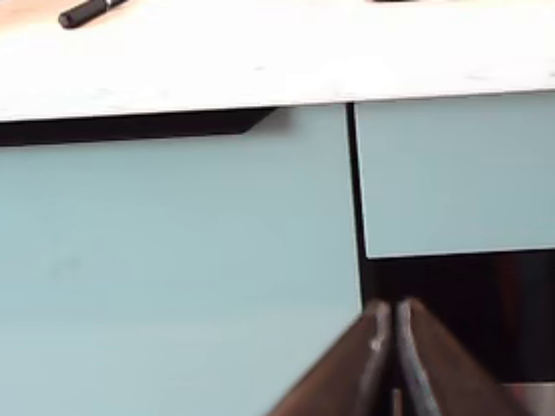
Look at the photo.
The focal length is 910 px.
Who is nearer to the camera, pixel x=31, y=262 or pixel x=39, y=91? pixel x=39, y=91
Who is nearer to the camera, pixel x=332, y=85 or pixel x=53, y=173? pixel x=332, y=85
How far is pixel x=332, y=85 away from pixel x=31, y=262? [mm] Just the number. 174
Depth of pixel x=443, y=183 from the viewer? [mm] Just the number. 380
How far does pixel x=218, y=183 lie from the point of view of this shot? [mm] Just the number. 404
Camera distance of pixel x=212, y=214? [mm] Just the number. 412
From pixel x=218, y=183, how far is pixel x=53, y=173? [mm] Just the number. 74
